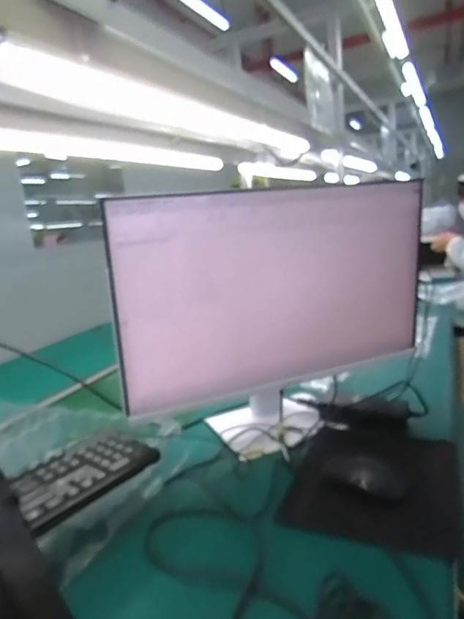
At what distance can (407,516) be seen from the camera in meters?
0.543

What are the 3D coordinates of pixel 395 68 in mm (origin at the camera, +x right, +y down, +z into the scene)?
(845, -1246, 2358)

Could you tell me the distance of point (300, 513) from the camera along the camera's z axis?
1.860 ft

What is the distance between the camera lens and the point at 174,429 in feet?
2.439

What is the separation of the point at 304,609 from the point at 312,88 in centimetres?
149.8

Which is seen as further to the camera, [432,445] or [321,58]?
[321,58]

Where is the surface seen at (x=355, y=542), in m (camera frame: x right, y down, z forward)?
(0.139, 0.263, 0.516)

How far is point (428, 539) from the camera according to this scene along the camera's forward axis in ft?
1.715

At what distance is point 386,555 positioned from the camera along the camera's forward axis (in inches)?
19.53

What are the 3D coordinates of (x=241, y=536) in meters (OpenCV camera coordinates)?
(0.011, 0.266, 0.535)

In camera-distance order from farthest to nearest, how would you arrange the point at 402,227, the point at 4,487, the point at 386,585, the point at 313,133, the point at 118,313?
the point at 313,133 > the point at 402,227 > the point at 118,313 > the point at 386,585 > the point at 4,487

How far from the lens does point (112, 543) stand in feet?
1.804

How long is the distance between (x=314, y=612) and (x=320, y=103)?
1.529 meters

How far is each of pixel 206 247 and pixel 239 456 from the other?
0.324m

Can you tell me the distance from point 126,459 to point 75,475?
64mm

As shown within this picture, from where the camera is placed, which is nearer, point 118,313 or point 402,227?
point 118,313

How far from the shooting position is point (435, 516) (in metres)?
0.560

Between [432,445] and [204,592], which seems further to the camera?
[432,445]

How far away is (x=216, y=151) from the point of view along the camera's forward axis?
6.614ft

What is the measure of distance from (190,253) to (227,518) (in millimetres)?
359

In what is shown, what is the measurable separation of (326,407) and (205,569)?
38.9cm

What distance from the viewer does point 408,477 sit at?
0.600 m

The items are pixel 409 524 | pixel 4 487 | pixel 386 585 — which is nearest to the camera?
pixel 4 487
